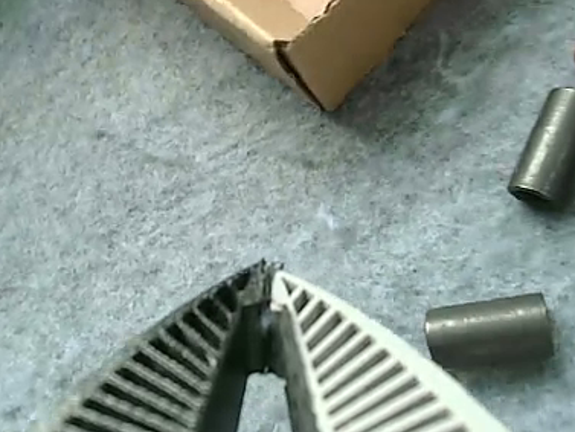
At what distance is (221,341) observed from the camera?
10.9 cm

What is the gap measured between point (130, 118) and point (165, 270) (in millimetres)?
70

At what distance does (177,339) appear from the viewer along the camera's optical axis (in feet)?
0.357

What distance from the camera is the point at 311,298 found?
0.386ft

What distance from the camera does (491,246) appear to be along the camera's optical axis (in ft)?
0.714

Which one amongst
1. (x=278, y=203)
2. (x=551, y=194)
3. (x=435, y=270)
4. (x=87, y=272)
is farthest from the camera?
(x=87, y=272)

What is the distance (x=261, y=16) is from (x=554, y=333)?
0.133 m

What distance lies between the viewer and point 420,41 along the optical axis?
24.5 cm

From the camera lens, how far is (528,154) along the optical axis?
207 mm

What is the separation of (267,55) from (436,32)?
6.5cm

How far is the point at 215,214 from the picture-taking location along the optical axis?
0.846 ft

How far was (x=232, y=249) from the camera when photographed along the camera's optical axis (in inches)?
9.89

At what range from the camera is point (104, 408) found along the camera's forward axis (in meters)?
0.092

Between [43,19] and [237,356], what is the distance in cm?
26.2

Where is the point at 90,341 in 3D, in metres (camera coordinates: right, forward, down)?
(-0.074, 0.264, 0.047)

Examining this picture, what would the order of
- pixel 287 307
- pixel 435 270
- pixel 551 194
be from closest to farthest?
pixel 287 307
pixel 551 194
pixel 435 270

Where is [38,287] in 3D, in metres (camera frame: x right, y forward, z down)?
(-0.099, 0.280, 0.028)

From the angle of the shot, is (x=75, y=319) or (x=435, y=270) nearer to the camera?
(x=435, y=270)

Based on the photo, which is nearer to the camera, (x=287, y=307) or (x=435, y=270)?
(x=287, y=307)

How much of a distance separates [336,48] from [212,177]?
7.4cm

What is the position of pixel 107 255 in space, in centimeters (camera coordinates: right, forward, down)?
(-7.0, 27.1, 1.5)

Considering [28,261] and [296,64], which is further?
[28,261]

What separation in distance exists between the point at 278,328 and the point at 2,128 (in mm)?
241
